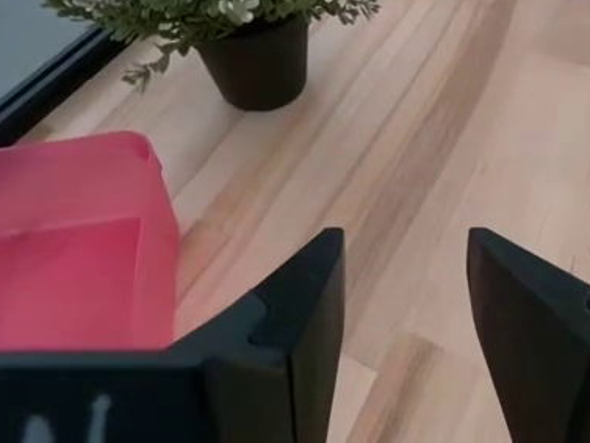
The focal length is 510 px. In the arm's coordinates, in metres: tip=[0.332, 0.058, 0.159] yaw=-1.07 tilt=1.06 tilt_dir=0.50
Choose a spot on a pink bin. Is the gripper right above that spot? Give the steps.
Pink bin: pixel (19, 237)
Where the gripper would land: (387, 441)
Gap right in the image ≈ -0.221 m
Gap up in the image ≈ 0.111 m
Image right, in the arm's axes = (cos(yaw), sin(yaw)) = (cos(-1.07), sin(-1.07)) = (0.480, -0.877)
Image up, in the arm's axes = (-sin(yaw), cos(yaw)) = (0.877, 0.480)
Move = gap right × image right + gap up × image up = -0.221 × (0.480, -0.877) + 0.111 × (0.877, 0.480) = (-0.009, 0.247) m
Target = tip + move = (0.332, 0.058) + (-0.009, 0.247) = (0.323, 0.305) m
Length of the move = √((-0.009)² + 0.247²) = 0.247 m
Lined up (within 0.02 m)? 0.247 ≥ 0.02, so no
